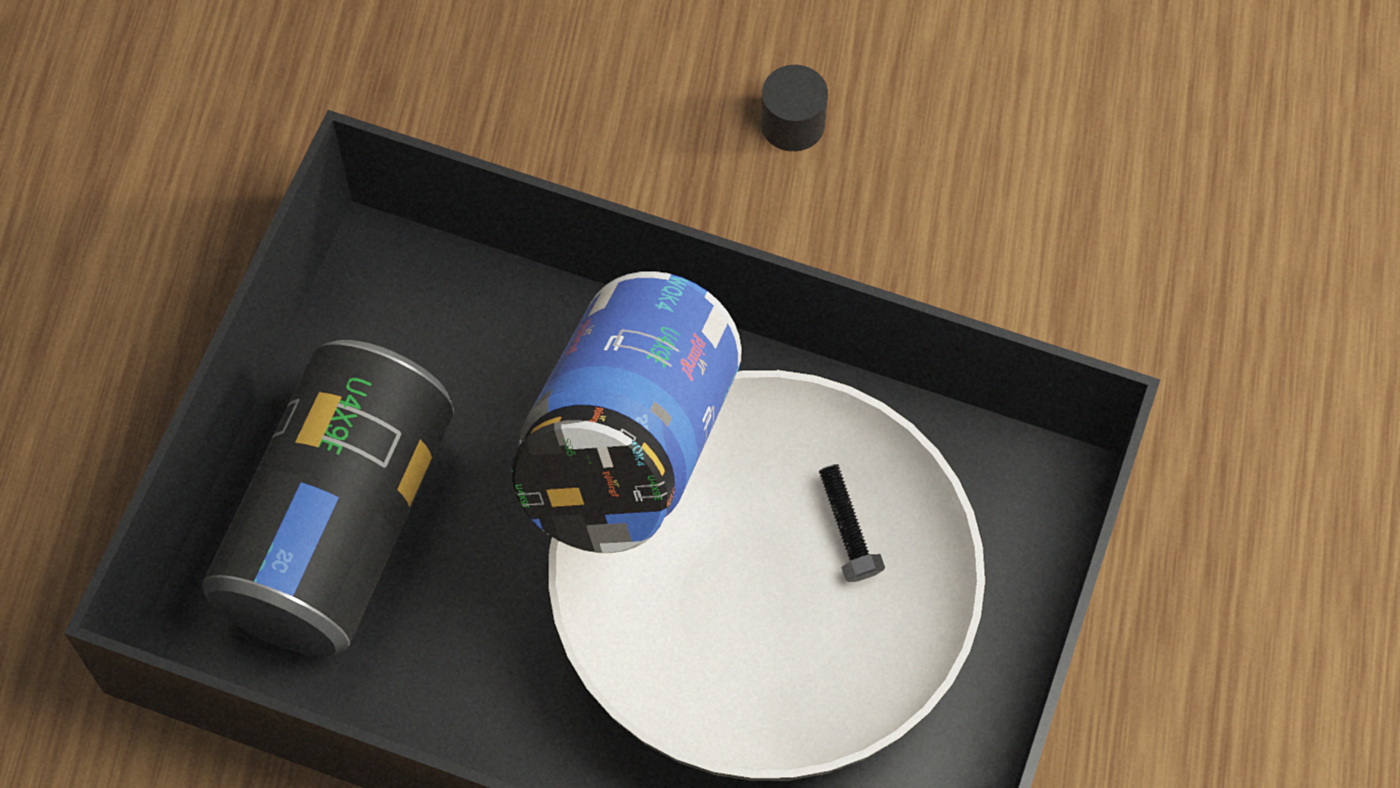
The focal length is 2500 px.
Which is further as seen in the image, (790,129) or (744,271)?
(790,129)

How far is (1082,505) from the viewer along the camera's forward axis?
1099 mm

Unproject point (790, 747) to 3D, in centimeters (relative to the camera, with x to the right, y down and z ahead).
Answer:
(3.7, 14.6, 103.4)

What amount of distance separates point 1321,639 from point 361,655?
0.413 metres

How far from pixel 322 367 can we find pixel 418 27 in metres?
0.223

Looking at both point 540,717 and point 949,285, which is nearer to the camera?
point 540,717

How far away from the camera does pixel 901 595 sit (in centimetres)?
107.0

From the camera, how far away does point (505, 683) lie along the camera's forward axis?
1.063 metres

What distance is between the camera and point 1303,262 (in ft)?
3.790

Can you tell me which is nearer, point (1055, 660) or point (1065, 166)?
point (1055, 660)

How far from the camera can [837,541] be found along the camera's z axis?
1086mm

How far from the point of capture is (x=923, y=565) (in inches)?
42.03

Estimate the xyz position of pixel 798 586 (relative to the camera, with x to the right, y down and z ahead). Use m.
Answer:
(0.043, 0.083, 1.078)

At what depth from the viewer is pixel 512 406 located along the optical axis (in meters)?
1.118

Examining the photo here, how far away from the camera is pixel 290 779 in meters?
1.048

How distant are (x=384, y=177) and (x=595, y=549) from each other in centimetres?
24.4

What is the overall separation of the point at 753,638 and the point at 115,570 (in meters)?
0.268
